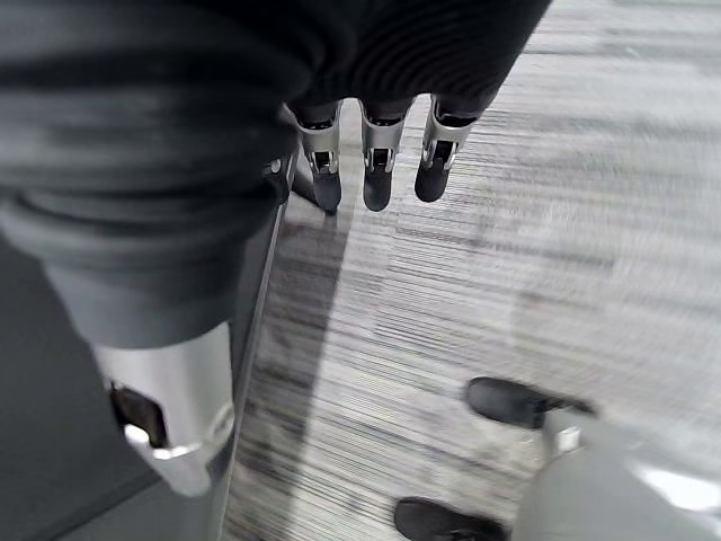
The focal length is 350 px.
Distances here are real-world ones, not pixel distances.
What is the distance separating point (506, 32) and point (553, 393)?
0.561 m

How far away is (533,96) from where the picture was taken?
1.811ft

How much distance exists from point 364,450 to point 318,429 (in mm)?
89

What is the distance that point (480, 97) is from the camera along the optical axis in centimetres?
10.4

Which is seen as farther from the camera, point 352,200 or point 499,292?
point 352,200

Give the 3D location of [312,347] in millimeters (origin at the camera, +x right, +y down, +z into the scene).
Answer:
(-57, 112, 647)

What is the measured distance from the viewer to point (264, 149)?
6.2cm

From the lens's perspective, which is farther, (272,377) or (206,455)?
(272,377)

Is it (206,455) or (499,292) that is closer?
(206,455)

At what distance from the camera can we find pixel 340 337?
0.631 m

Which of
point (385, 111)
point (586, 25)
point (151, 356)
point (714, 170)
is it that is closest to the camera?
point (151, 356)

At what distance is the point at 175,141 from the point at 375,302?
0.573 meters

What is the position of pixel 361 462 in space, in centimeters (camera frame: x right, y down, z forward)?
(3.0, 30.1, 60.5)

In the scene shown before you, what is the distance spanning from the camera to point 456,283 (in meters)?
0.571

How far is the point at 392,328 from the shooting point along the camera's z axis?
601mm

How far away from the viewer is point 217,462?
8.0 centimetres

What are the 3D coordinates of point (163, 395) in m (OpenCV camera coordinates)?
(-0.032, 0.019, 0.064)

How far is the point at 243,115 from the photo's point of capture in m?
0.056

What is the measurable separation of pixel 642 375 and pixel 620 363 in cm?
3.0

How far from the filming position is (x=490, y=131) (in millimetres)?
569

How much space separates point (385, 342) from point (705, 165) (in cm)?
50.8

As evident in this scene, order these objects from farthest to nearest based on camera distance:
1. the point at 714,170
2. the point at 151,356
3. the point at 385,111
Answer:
1. the point at 714,170
2. the point at 385,111
3. the point at 151,356

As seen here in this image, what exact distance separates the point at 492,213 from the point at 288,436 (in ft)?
1.718
